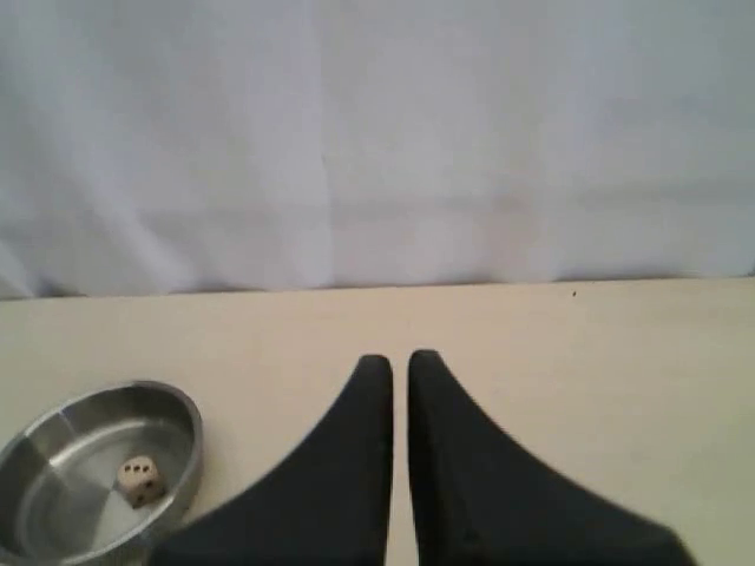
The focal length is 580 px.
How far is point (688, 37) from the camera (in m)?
0.504
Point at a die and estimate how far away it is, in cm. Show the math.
Location: (138, 478)
Endpoints: (125, 463), (152, 500)
Size in pixels = sqrt((152 - 125)**2 + (500 - 463)**2) = 46 px
Physical size ~ 3.9 cm
Distance from the camera = focal length * physical size / size in pixels = 580 * 3.9 / 46 = 49.2 cm
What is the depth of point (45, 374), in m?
0.641
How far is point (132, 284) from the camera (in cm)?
74.0
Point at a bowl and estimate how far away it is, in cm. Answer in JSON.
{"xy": [178, 408], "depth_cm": 53.7}
